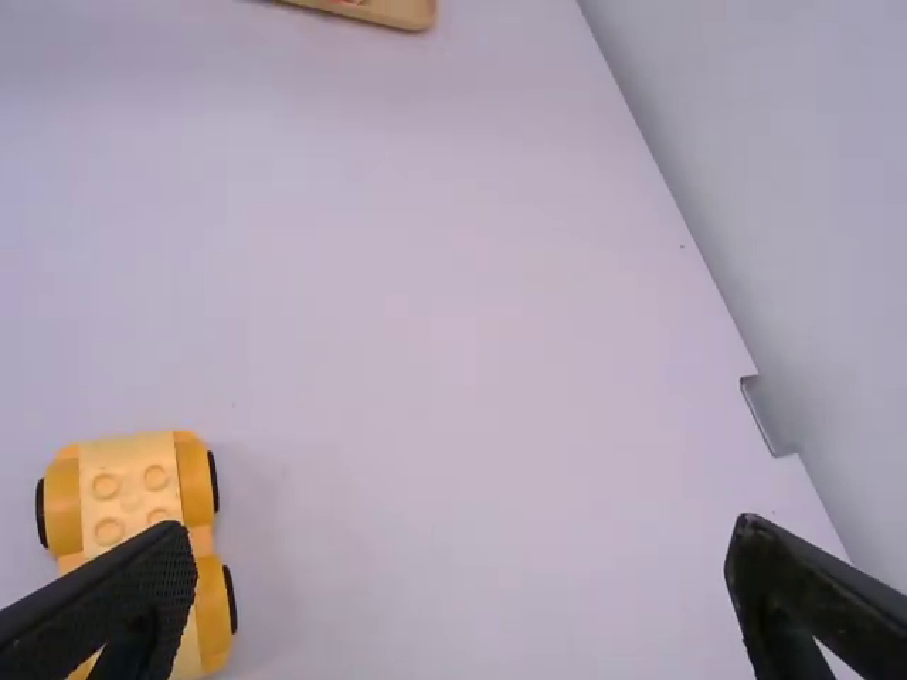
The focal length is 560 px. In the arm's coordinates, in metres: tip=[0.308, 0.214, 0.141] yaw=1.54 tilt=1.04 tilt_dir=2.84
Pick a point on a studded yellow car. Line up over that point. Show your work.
Studded yellow car: pixel (105, 489)
Going straight down, the gripper lands at: (286, 619)
Offset right in the picture ≈ -0.076 m
Offset up in the picture ≈ 0.037 m
Picture right, in the arm's axes = (cos(yaw), sin(yaw)) = (cos(1.54), sin(1.54)) = (0.031, 1.000)
Picture up, in the arm's axes = (-sin(yaw), cos(yaw)) = (-1.000, 0.031)
Move = offset right × picture right + offset up × picture up = -0.076 × (0.031, 1.000) + 0.037 × (-1.000, 0.031) = (-0.039, -0.075) m
Target = tip + move = (0.308, 0.214) + (-0.039, -0.075) = (0.269, 0.139) m
Distance to move = √((-0.039)² + (-0.075)²) = 0.085 m
Lined up already (within 0.02 m)? 0.085 ≥ 0.02, so no
